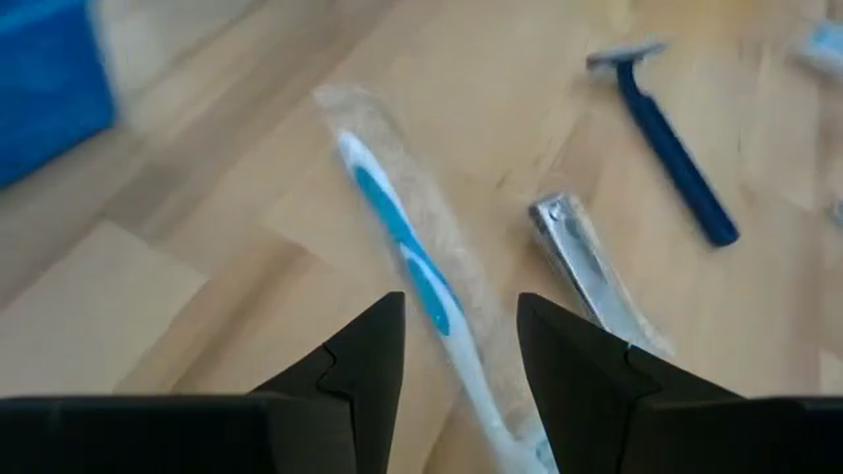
Identify whether the small blue bin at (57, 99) is left or right of the gripper in the image.
left
Along the direction of approach, how far does the toothbrush lie ahead of the tips, in inches?
roughly 1.5 inches
how far sideways is the toothbrush from the tool tip
Give it in inches.
left by 0.3 inches
gripper pushed 1 inch where it points... still short of the small blue bin?
yes
